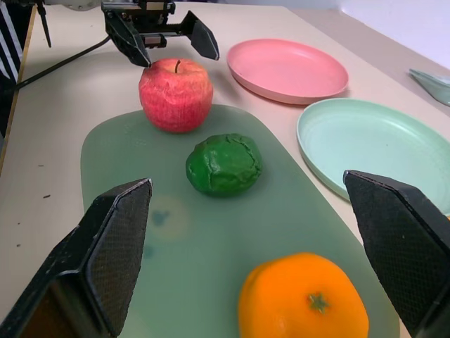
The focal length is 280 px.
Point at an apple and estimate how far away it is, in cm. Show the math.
Position in the image: (176, 87)
Edge pixels: (175, 58), (175, 132)
Size in pixels = 132 - 58 = 74 px
Physical size ≈ 7.6 cm
Depth = focal length * physical size / size in pixels = 280 * 7.6 / 74 = 28.8 cm
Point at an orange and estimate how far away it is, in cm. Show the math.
Position in the image: (297, 296)
Edge pixels: (240, 295), (358, 295)
Size in pixels = 358 - 240 = 118 px
Physical size ≈ 7.0 cm
Depth = focal length * physical size / size in pixels = 280 * 7.0 / 118 = 16.6 cm
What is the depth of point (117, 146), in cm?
29.1
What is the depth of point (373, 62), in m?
0.541
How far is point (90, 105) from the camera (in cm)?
33.4
